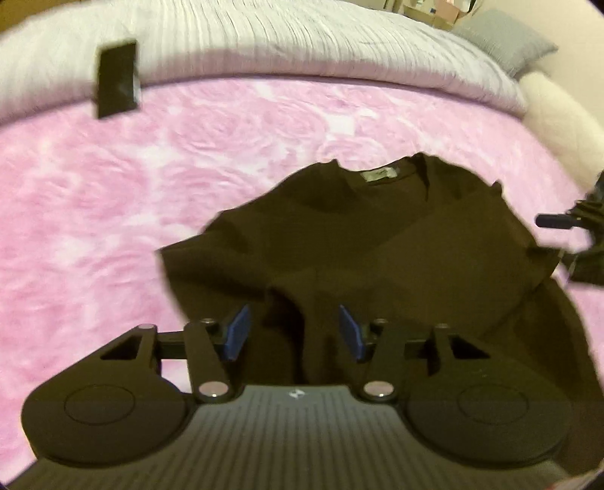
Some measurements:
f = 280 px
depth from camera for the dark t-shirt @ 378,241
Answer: Around 26.7 cm.
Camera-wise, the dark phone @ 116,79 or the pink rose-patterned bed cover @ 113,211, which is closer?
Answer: The pink rose-patterned bed cover is closest.
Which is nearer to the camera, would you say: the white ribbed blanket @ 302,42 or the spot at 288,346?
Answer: The nearer one is the spot at 288,346.
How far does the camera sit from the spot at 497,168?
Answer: The depth is 49.2 cm.
